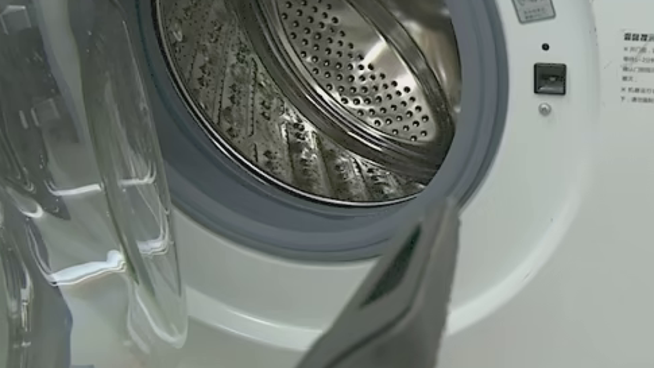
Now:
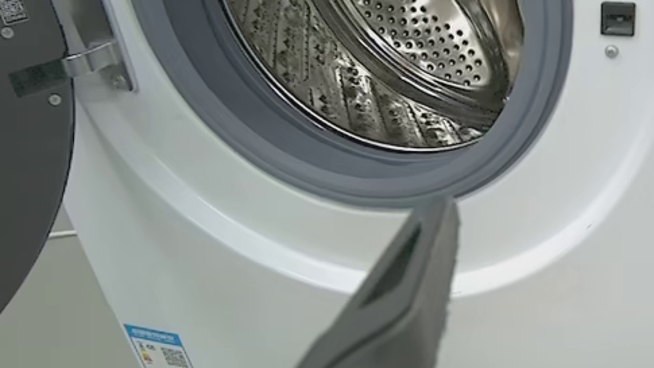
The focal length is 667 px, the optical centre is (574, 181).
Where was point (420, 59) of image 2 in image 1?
[367, 116]
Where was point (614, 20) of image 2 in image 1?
[546, 80]
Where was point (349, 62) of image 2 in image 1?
[296, 118]
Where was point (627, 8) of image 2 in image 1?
[558, 69]
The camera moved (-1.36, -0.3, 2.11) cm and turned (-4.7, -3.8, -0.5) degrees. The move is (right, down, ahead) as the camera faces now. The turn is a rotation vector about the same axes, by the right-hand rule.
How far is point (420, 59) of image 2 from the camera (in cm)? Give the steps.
Same point in image 1: (367, 116)
Lens distortion: small
With the camera's turn undone = (367, 116) rotated by (4.7, 3.8, 0.5) degrees = (413, 60)
Parallax in x = 413 - 420 = -7 px, too small to triangulate
Estimated depth ≈ 90.0 cm
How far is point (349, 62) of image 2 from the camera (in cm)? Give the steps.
Same point in image 1: (296, 118)
Lens distortion: small
With the camera's turn undone = (296, 118) rotated by (4.7, 3.8, 0.5) degrees = (345, 62)
Parallax in x = 345 - 349 = -4 px, too small to triangulate
Estimated depth ≈ 86.2 cm
